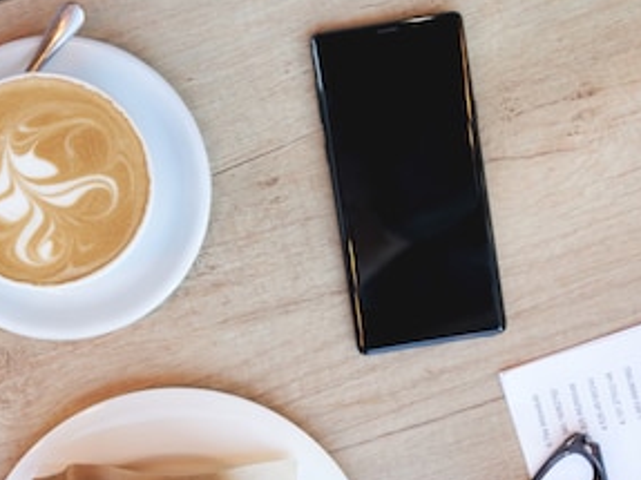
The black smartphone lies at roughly 81.4 centimeters from the camera.
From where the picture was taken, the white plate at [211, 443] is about 82.3 centimeters away.
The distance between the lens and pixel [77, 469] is 80.4 centimeters.
